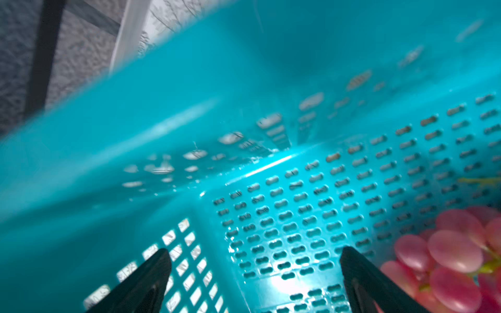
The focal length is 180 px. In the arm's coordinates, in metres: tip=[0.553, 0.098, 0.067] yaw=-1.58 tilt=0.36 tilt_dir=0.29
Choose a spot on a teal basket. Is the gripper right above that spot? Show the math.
Teal basket: at (242, 184)
Going straight down, the gripper lands at: (259, 214)
Error right in the image ≈ -0.013 m
Error up in the image ≈ 0.023 m
Image right, in the arm's axes = (cos(yaw), sin(yaw)) = (cos(-1.58), sin(-1.58)) = (-0.009, -1.000)
Image up, in the arm's axes = (-sin(yaw), cos(yaw)) = (1.000, -0.009)
Move = error right × image right + error up × image up = -0.013 × (-0.009, -1.000) + 0.023 × (1.000, -0.009) = (0.023, 0.013) m
Goal = tip + move = (0.553, 0.098) + (0.023, 0.013) = (0.576, 0.111) m
Length of the move = √(0.023² + 0.013²) = 0.026 m
Lined up (within 0.02 m)? 0.026 ≥ 0.02, so no
